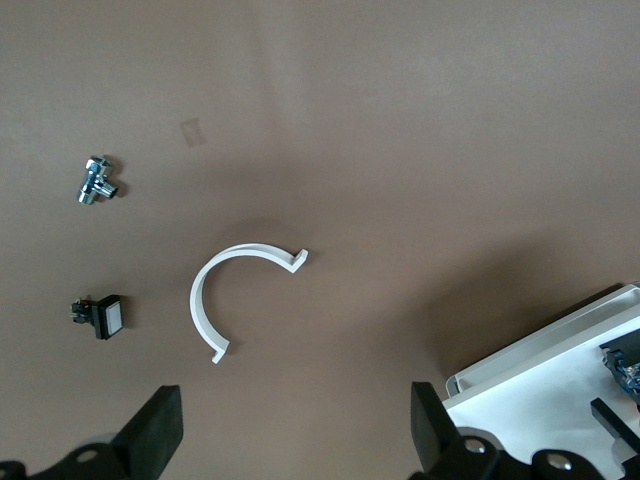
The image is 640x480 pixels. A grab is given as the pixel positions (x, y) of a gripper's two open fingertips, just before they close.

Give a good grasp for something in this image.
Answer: [[108, 287], [112, 341]]

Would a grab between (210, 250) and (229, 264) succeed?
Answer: Yes

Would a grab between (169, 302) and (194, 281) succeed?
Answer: No

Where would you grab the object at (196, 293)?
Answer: [[197, 260], [217, 275]]

